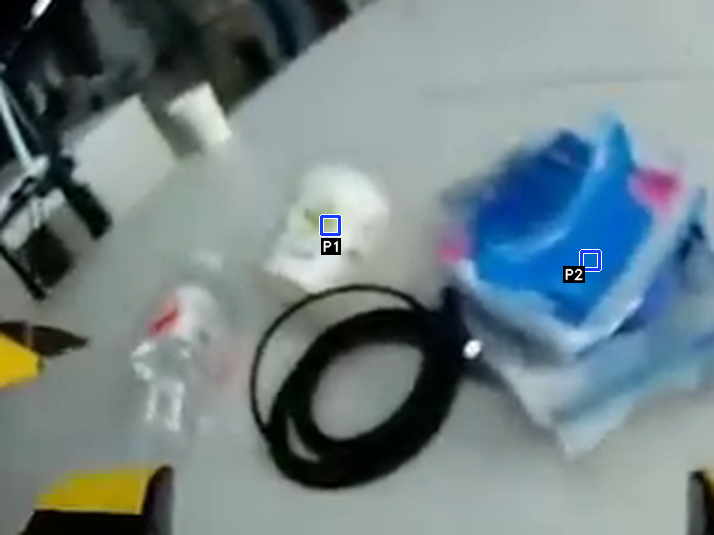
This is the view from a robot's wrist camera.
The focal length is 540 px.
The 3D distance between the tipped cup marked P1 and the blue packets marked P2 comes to 0.154 m.
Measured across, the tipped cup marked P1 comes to 0.055 m.
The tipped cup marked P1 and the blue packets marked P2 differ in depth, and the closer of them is the blue packets.
